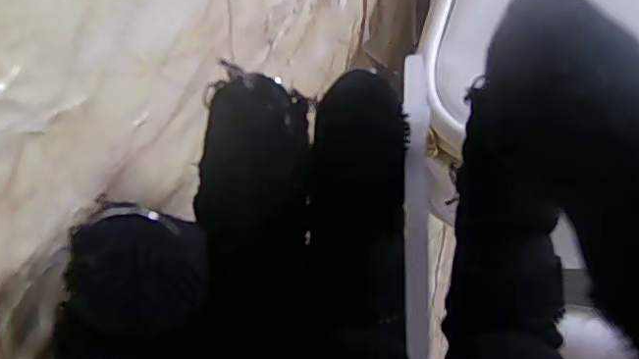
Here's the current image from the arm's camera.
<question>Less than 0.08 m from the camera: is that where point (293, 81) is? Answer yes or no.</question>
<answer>No</answer>
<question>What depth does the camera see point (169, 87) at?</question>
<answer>0.117 m or so.</answer>
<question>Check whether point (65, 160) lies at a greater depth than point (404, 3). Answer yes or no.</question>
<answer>No</answer>
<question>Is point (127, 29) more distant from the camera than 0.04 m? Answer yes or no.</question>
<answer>Yes</answer>
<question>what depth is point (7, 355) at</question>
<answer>It's about 0.093 m away.</answer>
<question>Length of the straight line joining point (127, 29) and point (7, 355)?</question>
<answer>I get 0.063 m.</answer>
